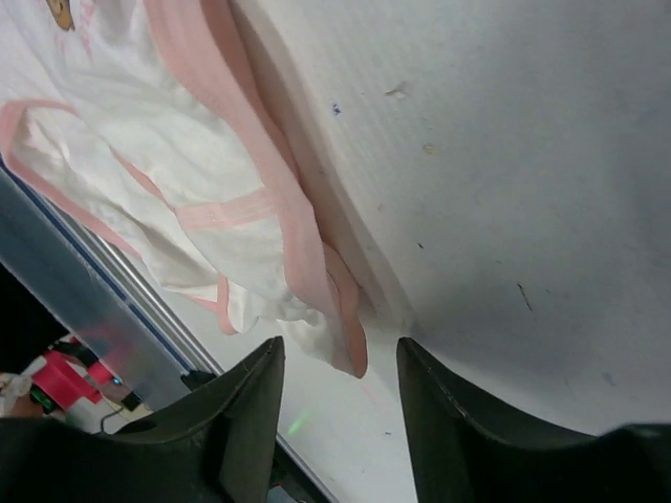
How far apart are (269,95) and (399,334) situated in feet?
0.319

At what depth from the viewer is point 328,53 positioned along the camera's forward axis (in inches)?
3.92

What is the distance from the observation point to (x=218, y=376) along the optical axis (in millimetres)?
95

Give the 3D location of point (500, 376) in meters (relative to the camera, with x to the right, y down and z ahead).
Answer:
(0.054, 0.041, 0.141)

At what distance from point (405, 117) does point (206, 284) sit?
15.1 centimetres

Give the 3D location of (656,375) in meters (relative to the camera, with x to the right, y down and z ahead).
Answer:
(0.080, 0.030, 0.105)

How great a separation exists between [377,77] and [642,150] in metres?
0.056

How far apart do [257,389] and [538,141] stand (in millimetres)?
87

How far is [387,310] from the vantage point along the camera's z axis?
0.508 feet

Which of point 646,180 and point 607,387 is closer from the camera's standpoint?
point 646,180

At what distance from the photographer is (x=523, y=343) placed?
0.124 metres

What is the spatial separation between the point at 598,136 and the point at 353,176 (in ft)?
0.205

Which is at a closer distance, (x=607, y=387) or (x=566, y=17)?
(x=566, y=17)

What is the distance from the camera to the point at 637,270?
0.296 ft

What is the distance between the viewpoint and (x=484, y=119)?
0.291ft

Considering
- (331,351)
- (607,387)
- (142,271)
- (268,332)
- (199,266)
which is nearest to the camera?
(607,387)

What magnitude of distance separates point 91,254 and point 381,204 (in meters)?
0.303

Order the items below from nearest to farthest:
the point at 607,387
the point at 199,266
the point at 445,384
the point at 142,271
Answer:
1. the point at 445,384
2. the point at 607,387
3. the point at 199,266
4. the point at 142,271

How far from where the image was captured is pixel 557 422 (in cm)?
13.9

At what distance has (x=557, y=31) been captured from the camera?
0.071m

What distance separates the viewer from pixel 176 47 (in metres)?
0.107

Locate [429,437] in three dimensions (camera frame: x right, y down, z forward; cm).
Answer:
(2.1, 4.4, 10.0)

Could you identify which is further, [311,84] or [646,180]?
[311,84]
